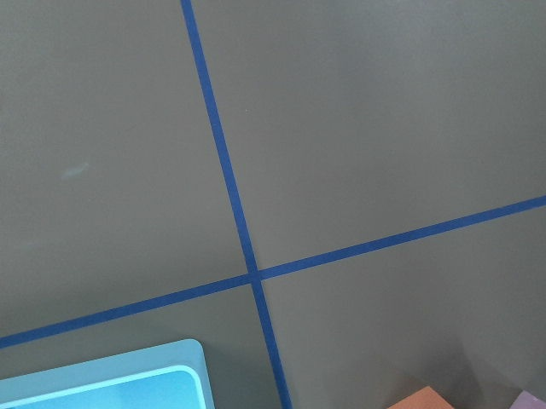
- depth reading for the point at (x=87, y=71): 38.5 centimeters.
- depth reading for the point at (x=214, y=296): 39.1 centimeters.
- depth reading for the point at (x=432, y=294): 40.9 centimeters.
